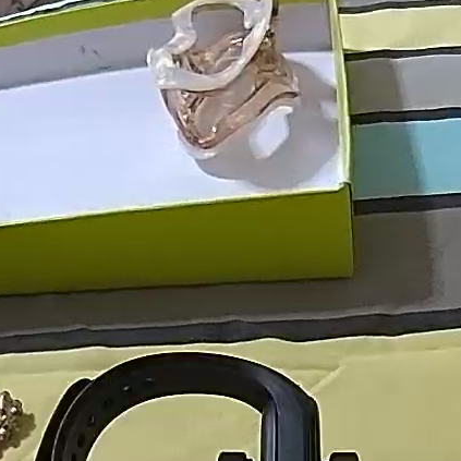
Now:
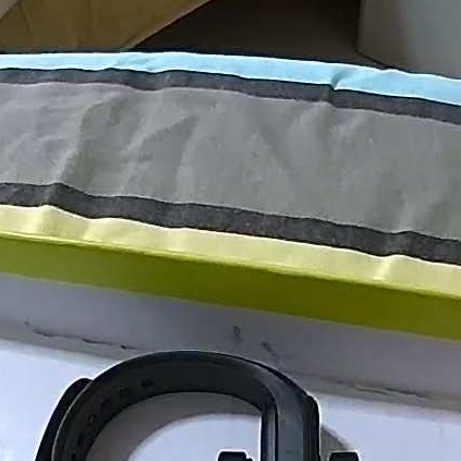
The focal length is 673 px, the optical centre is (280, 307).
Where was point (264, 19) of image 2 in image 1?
hidden
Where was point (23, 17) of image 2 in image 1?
out of view
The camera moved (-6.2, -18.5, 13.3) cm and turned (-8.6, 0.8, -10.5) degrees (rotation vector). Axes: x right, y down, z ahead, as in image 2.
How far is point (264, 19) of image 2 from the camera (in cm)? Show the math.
In image 1: hidden, so can't triangulate
Depth: about 101.9 cm
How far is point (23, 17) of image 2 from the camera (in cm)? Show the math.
In image 1: out of view, so can't triangulate
Depth: about 51.3 cm
